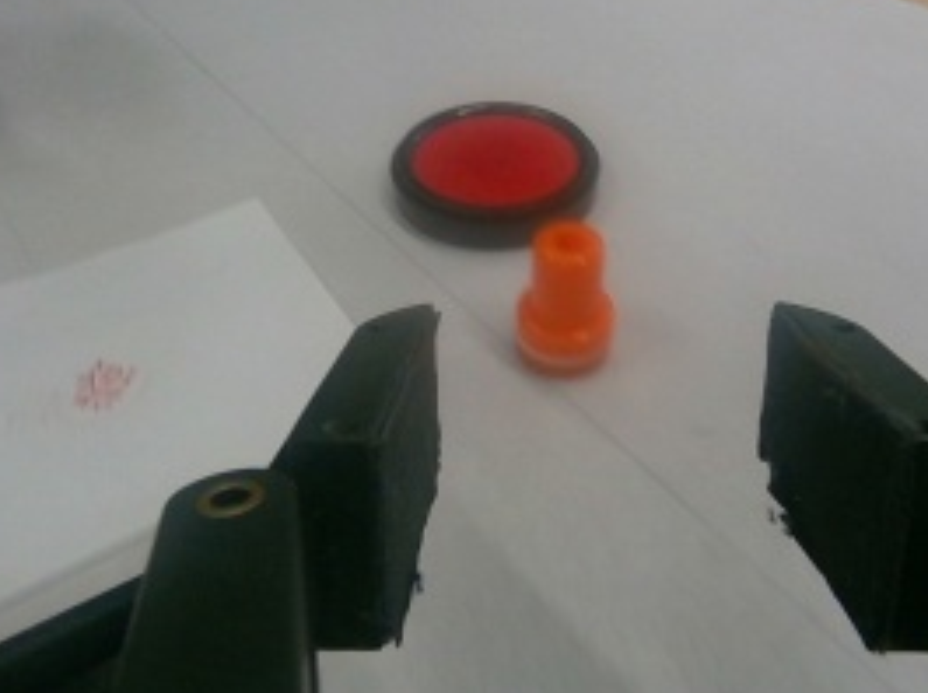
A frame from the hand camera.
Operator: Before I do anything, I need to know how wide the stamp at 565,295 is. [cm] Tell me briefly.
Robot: Maybe 2.2 cm.
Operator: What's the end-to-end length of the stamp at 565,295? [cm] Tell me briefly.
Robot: I'd say 3.9 cm.
